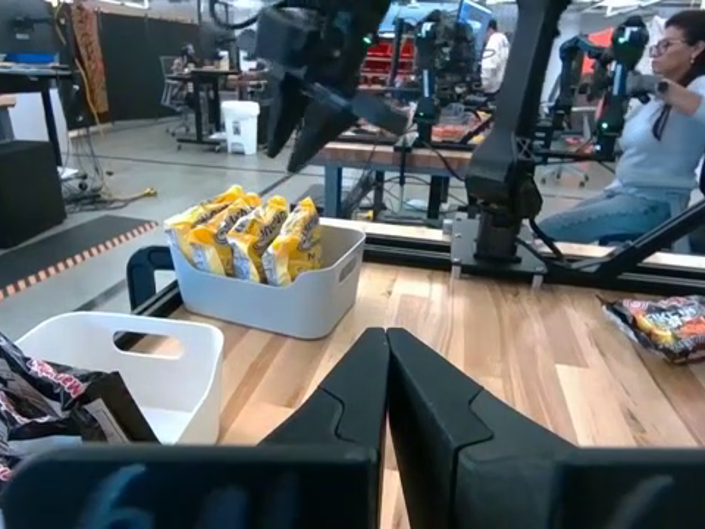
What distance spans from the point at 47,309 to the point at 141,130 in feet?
14.140

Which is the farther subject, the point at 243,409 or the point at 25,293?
the point at 25,293

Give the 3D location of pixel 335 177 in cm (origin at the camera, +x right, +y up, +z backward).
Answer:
(-6.5, 33.2, -181.5)

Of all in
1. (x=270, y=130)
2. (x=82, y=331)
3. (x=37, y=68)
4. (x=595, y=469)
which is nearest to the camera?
(x=595, y=469)

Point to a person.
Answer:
(674,119)

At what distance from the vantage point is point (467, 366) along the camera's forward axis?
0.460 meters

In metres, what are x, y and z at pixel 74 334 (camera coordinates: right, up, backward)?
(-0.212, -0.053, -0.358)

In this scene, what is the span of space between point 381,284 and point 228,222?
8.54 inches

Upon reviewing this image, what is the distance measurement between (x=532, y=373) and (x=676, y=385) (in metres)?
0.132

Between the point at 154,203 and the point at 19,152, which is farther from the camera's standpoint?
the point at 154,203

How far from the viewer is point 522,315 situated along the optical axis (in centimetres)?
56.1

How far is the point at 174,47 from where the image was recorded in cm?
552.3

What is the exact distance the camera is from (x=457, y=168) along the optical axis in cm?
163.6

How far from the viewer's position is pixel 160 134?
607.2 cm

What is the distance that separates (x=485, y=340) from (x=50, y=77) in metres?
4.207

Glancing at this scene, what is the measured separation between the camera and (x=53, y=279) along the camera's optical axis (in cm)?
258.6

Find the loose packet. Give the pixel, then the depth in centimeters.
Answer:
[693,324], 48.4 centimeters

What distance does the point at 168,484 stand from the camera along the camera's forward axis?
0.115ft

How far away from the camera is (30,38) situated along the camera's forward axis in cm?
360.3
